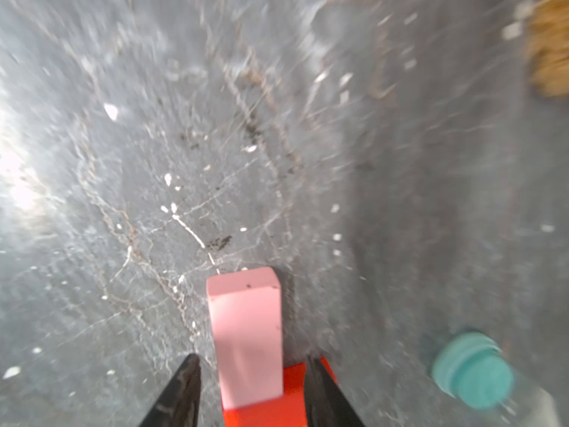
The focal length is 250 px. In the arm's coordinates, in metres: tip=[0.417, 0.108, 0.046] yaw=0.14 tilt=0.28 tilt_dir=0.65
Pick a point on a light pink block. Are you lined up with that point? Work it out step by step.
Light pink block: at (247, 334)
Where the gripper would land: (249, 338)
Offset right in the picture ~ -0.001 m
Offset up in the picture ~ 0.002 m
Picture right, in the arm's axes = (cos(yaw), sin(yaw)) = (cos(0.14), sin(0.14)) = (0.990, 0.140)
Picture up, in the arm's axes = (-sin(yaw), cos(yaw)) = (-0.140, 0.990)
Move = offset right * picture right + offset up * picture up = -0.001 * (0.990, 0.140) + 0.002 * (-0.140, 0.990) = (-0.001, 0.002) m
Target = tip + move = (0.417, 0.108) + (-0.001, 0.002) = (0.416, 0.110) m
Distance to move = sqrt((-0.001)**2 + 0.002**2) = 0.002 m
Lined up (within 0.02 m)? 0.002 < 0.02, so yes
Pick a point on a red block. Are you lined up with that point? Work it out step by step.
Red block: at (268, 414)
Where the gripper would land: (249, 338)
Offset right in the picture ~ 0.010 m
Offset up in the picture ~ -0.045 m
Picture right, in the arm's axes = (cos(yaw), sin(yaw)) = (cos(0.14), sin(0.14)) = (0.990, 0.140)
Picture up, in the arm's axes = (-sin(yaw), cos(yaw)) = (-0.140, 0.990)
Move = offset right * picture right + offset up * picture up = 0.010 * (0.990, 0.140) + (-0.045) * (-0.140, 0.990) = (0.016, -0.043) m
Target = tip + move = (0.417, 0.108) + (0.016, -0.043) = (0.433, 0.065) m
Distance to move = sqrt(0.016**2 + (-0.043)**2) = 0.046 m
Lined up (within 0.02 m)? 0.046 >= 0.02, so no
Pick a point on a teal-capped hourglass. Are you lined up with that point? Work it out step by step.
Teal-capped hourglass: at (472, 375)
Where the gripper would land: (249, 338)
Offset right in the picture ~ 0.133 m
Offset up in the picture ~ -0.046 m
Picture right, in the arm's axes = (cos(yaw), sin(yaw)) = (cos(0.14), sin(0.14)) = (0.990, 0.140)
Picture up, in the arm's axes = (-sin(yaw), cos(yaw)) = (-0.140, 0.990)
Move = offset right * picture right + offset up * picture up = 0.133 * (0.990, 0.140) + (-0.046) * (-0.140, 0.990) = (0.138, -0.027) m
Target = tip + move = (0.417, 0.108) + (0.138, -0.027) = (0.555, 0.081) m
Distance to move = sqrt(0.138**2 + (-0.027)**2) = 0.141 m
Lined up (within 0.02 m)? 0.141 >= 0.02, so no
